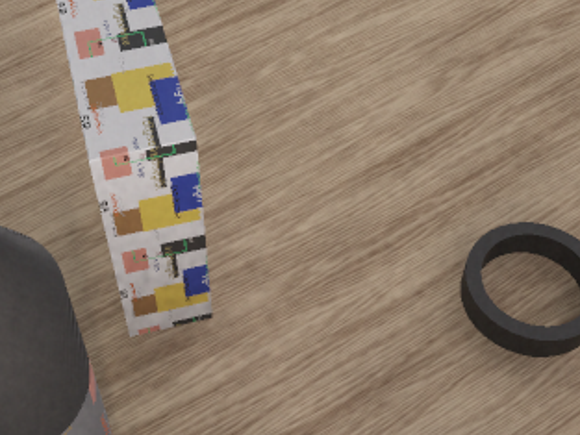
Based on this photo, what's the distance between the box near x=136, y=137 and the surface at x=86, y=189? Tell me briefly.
I'd say 24.4 centimeters.
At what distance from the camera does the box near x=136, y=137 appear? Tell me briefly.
Roughly 53.1 centimeters from the viewpoint.
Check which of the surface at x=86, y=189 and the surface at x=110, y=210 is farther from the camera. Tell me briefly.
The farther one is the surface at x=86, y=189.
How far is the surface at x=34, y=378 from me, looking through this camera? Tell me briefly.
Roughly 42.4 centimeters.
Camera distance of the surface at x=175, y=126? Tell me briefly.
Around 53.6 centimeters.
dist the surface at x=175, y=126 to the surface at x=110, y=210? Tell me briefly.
That's roughly 6.7 centimeters.
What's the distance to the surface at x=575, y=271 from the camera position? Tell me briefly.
Its depth is about 71.7 centimeters.
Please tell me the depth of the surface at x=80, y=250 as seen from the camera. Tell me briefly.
Roughly 72.7 centimeters from the viewpoint.
